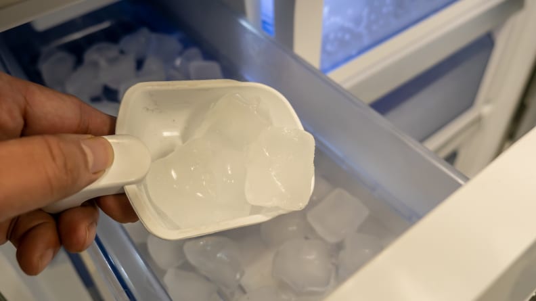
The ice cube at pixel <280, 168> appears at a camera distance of 358 mm.
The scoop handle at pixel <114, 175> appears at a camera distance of 311 mm.
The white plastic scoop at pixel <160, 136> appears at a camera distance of 379 mm.
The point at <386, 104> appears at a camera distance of 567 mm.
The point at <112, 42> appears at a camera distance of 527 mm.
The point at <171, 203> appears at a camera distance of 351 mm.
